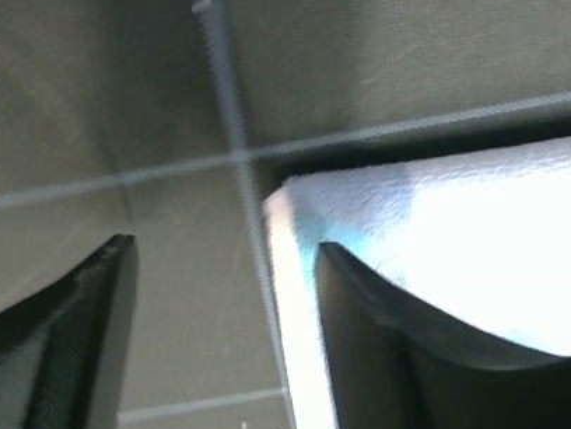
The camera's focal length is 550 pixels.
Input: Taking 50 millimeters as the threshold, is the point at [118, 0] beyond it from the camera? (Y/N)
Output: Y
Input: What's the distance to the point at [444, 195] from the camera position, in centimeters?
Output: 15.8 centimeters
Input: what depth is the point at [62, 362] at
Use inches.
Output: 3.3 inches
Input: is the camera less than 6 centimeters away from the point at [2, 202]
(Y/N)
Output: N
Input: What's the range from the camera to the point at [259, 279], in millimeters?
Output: 176 millimeters
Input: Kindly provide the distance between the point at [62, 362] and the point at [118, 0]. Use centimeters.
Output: 7.7 centimeters
